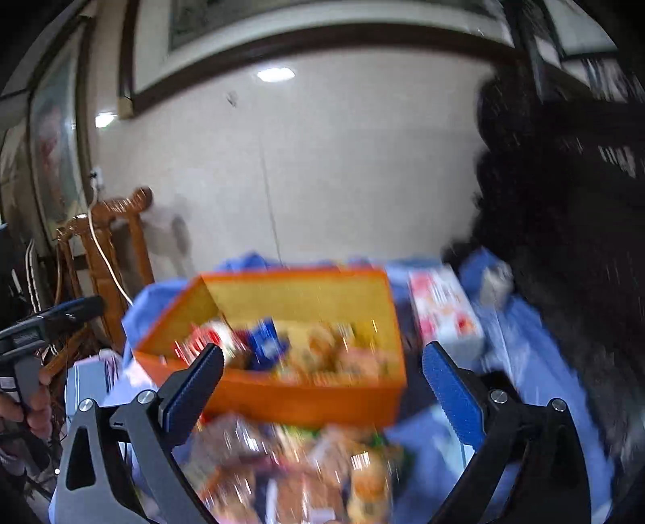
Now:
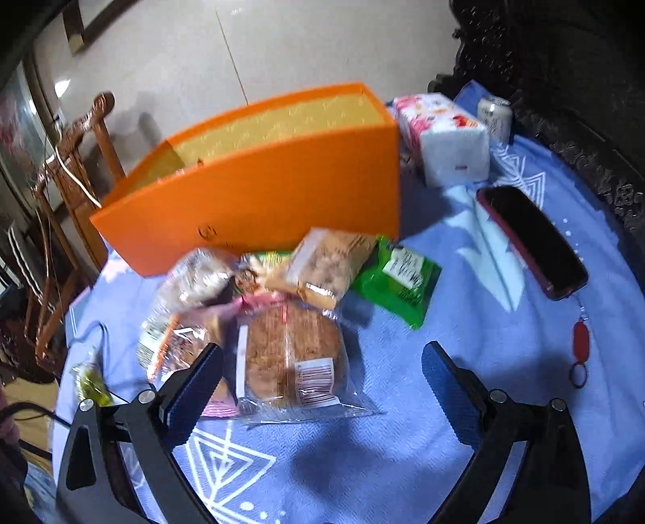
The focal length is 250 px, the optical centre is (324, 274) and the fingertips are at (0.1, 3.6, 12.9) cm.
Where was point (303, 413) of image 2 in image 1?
out of view
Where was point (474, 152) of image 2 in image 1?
[468, 349]
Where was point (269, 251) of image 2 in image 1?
[292, 425]
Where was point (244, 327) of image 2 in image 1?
[273, 480]
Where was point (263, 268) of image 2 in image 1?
[289, 445]
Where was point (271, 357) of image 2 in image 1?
[294, 509]
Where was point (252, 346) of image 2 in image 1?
[282, 500]
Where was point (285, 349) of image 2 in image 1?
[304, 505]
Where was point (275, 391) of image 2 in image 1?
out of view
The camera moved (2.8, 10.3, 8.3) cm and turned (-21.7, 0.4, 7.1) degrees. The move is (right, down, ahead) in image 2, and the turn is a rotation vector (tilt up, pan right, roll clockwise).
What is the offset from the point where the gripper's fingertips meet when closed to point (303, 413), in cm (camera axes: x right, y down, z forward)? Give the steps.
In image 1: out of view, so can't triangulate
Estimated depth ≈ 13.8 cm
Right of the camera ≈ -1.3 cm
Down from the camera ≈ 8.7 cm
From the fingertips = (right, down, depth) - fingertips = (-1.3, 8.7, 13.8) - (0.1, 3.6, 12.9) = (-1.4, 5.1, 0.9) cm
Would closing now pinch that exact spot? no
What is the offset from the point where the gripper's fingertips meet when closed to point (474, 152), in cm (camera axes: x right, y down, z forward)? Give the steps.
In image 1: (468, 349)
Lens distortion: too large to triangulate
Estimated depth ≈ 22.0 cm
Right of the camera ≈ 17.0 cm
Down from the camera ≈ -13.8 cm
From the fingertips = (right, down, depth) - fingertips = (17.0, -13.8, 22.0) - (0.1, 3.6, 12.9) = (16.9, -17.4, 9.1) cm
Would closing now pinch that exact spot? no
